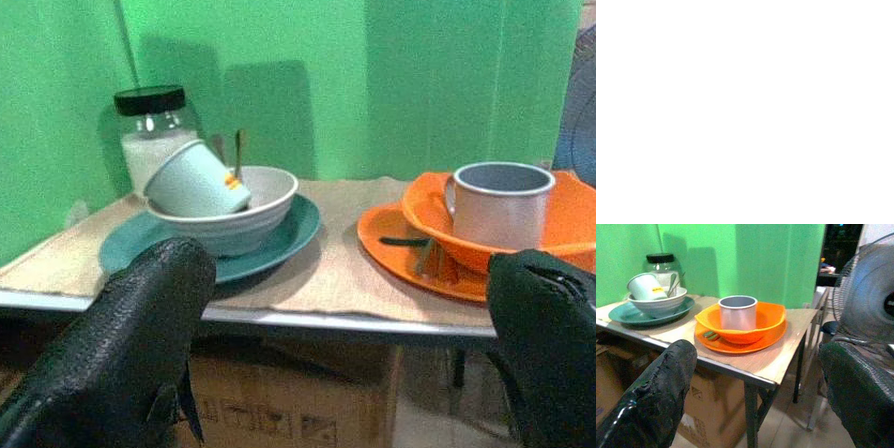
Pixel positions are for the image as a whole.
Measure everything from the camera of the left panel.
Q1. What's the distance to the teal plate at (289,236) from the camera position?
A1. around 45.2 centimeters

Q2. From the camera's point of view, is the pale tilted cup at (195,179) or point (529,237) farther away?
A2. the pale tilted cup at (195,179)

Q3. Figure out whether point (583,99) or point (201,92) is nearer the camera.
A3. point (201,92)

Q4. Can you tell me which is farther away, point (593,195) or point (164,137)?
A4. point (164,137)

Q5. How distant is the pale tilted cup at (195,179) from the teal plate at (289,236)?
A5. around 11.0 centimeters

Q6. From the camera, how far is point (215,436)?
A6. around 65.2 centimeters

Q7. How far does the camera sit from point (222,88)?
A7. around 61.7 centimeters

